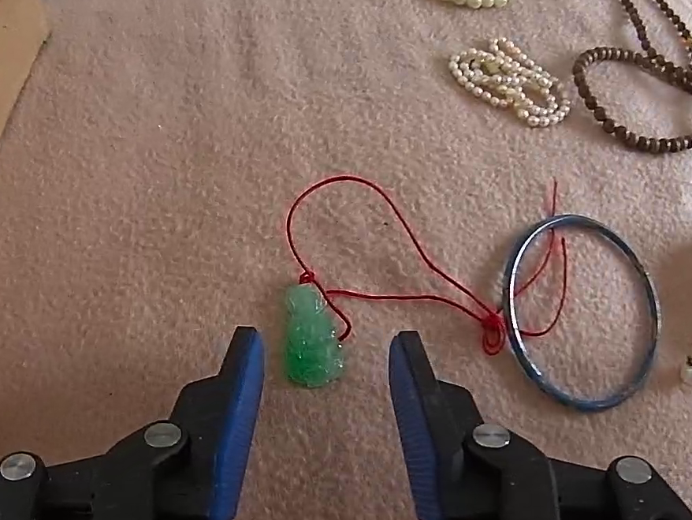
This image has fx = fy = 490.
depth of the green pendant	13.6 centimeters
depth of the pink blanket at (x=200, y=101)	17.7 centimeters
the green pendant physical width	1.5 centimeters
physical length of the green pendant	3.0 centimeters
